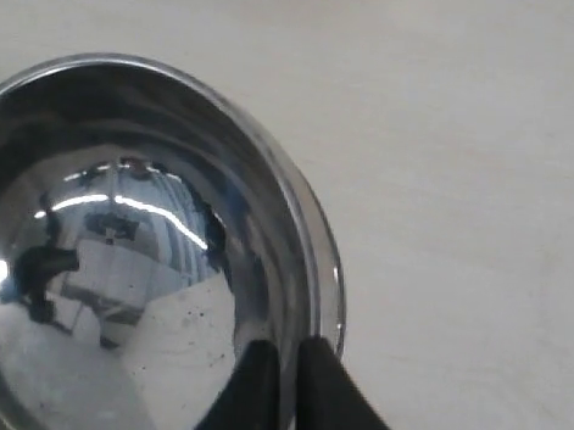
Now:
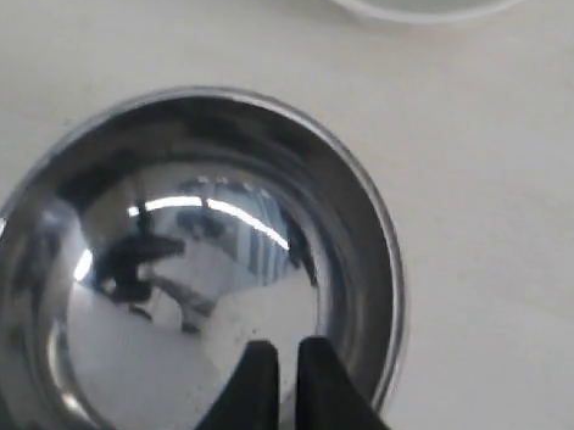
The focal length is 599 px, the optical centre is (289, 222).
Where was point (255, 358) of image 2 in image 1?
on the gripper
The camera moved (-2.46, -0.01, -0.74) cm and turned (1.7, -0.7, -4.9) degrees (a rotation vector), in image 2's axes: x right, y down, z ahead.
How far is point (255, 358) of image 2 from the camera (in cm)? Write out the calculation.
In image 1: it moves with the camera, so can't triangulate
Depth by eye ≈ 10.4 cm
